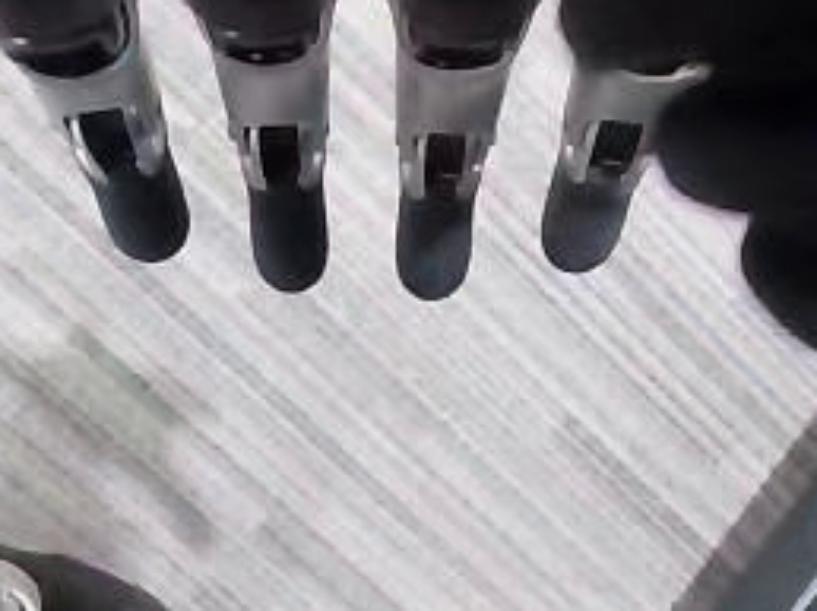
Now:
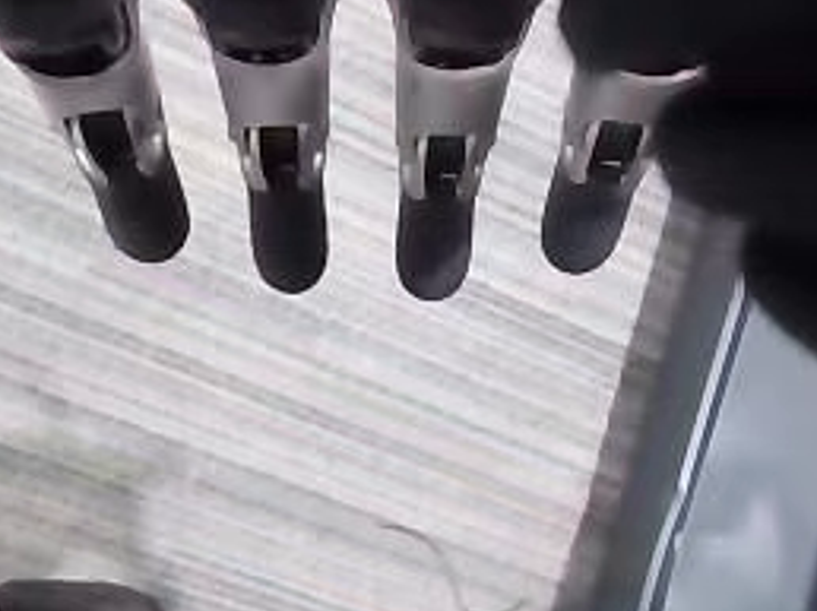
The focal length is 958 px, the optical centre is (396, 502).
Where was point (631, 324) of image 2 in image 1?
[725, 528]
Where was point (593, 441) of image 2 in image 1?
out of view
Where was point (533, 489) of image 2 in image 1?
out of view
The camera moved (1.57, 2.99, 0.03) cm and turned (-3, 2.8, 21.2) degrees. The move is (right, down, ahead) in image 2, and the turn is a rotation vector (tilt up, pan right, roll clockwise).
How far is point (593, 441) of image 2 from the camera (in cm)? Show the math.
Match in image 1: out of view, so can't triangulate
Depth: about 66.3 cm
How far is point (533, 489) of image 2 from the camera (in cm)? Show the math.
Match in image 1: out of view, so can't triangulate
Depth: about 64.6 cm
